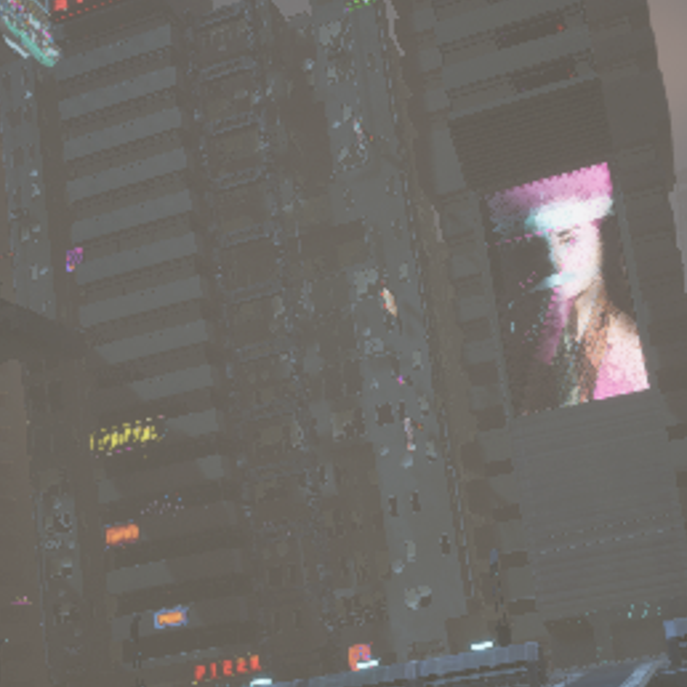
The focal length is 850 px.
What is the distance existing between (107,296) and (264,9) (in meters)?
23.1

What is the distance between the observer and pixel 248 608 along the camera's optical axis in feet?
176

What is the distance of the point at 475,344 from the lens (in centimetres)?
5623

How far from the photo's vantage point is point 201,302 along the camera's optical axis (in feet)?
199

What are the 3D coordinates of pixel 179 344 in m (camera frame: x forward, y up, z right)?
(59.66, -0.67, -10.06)

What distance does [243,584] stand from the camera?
5505cm

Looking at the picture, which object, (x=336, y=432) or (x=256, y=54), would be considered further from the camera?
(x=256, y=54)

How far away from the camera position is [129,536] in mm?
57237

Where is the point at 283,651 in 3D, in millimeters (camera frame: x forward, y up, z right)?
(53997, -19856, -3873)

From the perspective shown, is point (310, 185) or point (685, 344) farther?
point (310, 185)

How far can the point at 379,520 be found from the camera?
2315 inches

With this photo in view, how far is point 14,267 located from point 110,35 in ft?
57.0

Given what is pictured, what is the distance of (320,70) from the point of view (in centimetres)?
6483

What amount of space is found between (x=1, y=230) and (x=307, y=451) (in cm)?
4379

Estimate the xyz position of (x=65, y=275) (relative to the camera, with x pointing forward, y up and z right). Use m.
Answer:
(68.48, 3.93, -19.00)

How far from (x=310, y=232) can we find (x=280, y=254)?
2.88 metres

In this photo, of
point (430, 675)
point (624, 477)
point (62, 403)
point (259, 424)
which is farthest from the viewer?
point (62, 403)

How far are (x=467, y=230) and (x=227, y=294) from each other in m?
16.4

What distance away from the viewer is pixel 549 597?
4666cm

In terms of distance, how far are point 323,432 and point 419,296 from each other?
10815 mm

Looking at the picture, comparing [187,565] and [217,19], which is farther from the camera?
[217,19]

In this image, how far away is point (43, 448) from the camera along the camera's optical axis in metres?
63.8

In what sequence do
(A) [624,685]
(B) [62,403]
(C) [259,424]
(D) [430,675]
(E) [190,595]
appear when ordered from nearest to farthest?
(A) [624,685]
(D) [430,675]
(E) [190,595]
(C) [259,424]
(B) [62,403]
